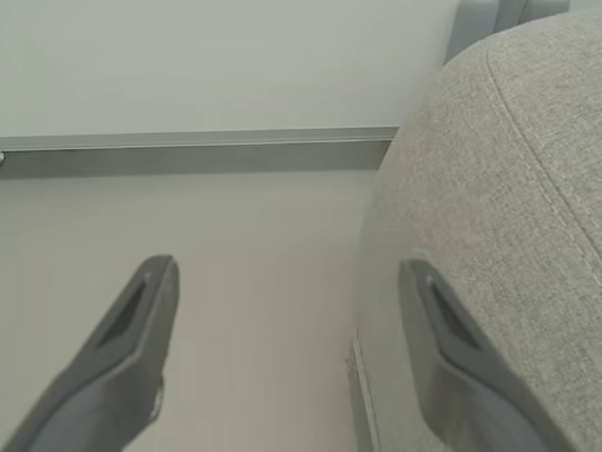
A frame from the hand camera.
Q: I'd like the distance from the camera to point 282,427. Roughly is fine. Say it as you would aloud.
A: forty-seven centimetres
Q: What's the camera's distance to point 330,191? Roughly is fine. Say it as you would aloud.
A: sixty-eight centimetres
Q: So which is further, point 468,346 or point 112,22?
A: point 112,22
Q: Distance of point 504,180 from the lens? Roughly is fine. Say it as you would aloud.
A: twenty-three centimetres
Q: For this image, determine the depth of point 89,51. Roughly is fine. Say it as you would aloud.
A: fifty-four centimetres
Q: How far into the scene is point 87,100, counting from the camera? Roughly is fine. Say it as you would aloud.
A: fifty-eight centimetres
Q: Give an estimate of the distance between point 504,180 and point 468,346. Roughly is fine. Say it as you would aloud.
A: sixteen centimetres
